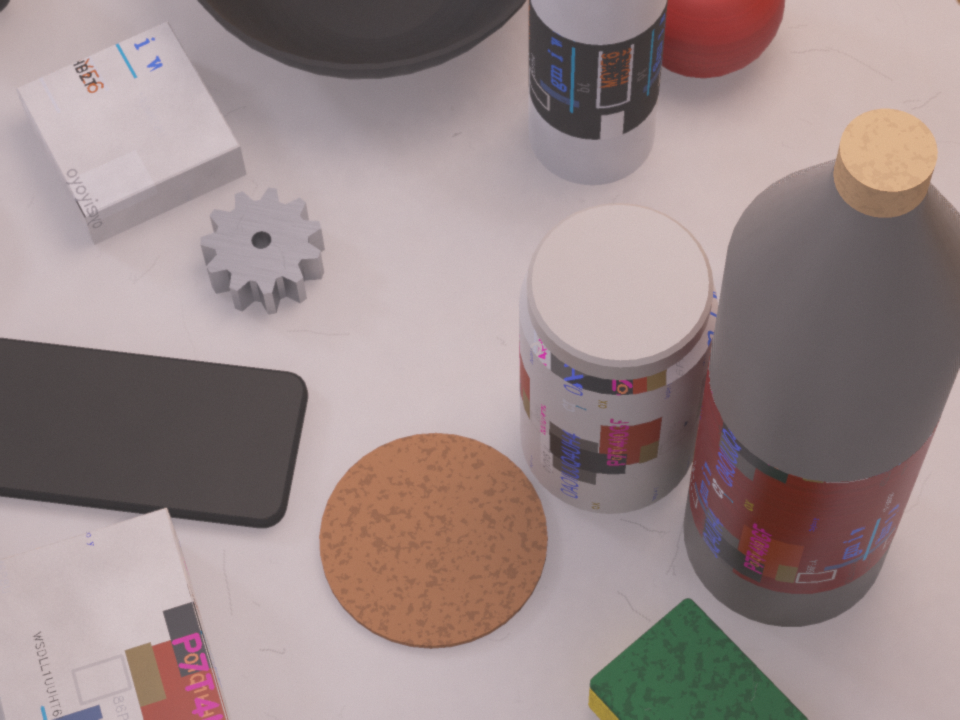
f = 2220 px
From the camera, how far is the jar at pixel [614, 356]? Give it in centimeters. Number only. 84.0
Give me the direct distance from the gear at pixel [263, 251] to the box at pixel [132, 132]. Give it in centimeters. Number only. 8.7
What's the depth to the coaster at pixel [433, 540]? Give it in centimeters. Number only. 95.9
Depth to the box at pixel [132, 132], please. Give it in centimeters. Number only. 102.8
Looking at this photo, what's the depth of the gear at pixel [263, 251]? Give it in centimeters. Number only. 100.6
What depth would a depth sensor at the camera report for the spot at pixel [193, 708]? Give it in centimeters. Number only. 89.2
